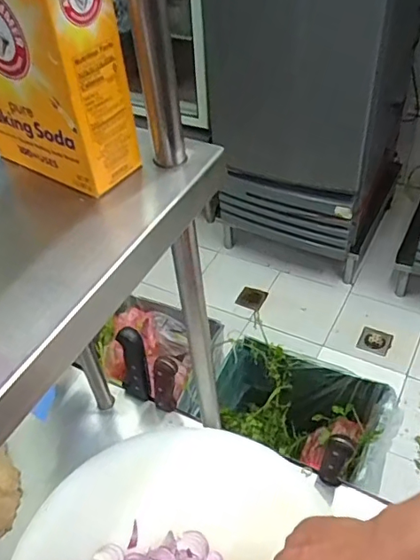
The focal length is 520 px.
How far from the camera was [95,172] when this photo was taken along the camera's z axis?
0.36 m

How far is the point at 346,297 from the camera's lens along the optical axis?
2020 millimetres

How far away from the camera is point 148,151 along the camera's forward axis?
400 mm

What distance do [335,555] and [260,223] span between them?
5.413 feet

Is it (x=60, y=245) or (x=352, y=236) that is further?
(x=352, y=236)

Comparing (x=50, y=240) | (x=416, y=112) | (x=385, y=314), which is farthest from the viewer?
(x=416, y=112)

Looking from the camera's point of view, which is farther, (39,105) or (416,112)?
(416,112)

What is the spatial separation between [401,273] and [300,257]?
1.581ft

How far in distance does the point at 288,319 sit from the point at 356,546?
155.6 cm

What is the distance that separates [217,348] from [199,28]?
1.35 meters

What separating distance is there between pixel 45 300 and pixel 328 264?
206.1 cm

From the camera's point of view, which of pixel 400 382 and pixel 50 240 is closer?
pixel 50 240

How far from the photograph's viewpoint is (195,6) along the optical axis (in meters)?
1.92

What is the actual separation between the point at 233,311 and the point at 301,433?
33.15 inches

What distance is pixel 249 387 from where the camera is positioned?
120.8 cm

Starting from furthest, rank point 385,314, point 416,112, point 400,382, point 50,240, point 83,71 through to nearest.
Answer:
1. point 416,112
2. point 385,314
3. point 400,382
4. point 50,240
5. point 83,71

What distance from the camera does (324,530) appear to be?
17.28 inches

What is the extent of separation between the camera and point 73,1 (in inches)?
11.86

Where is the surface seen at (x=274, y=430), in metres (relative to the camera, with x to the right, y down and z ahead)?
(0.148, 0.347, 1.191)

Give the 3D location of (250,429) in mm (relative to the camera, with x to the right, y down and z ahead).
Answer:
(87, 326, 1122)

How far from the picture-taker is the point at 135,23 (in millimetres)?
337

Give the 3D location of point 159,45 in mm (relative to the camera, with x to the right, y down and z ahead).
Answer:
(-33, -152, 345)

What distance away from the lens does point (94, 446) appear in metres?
0.78
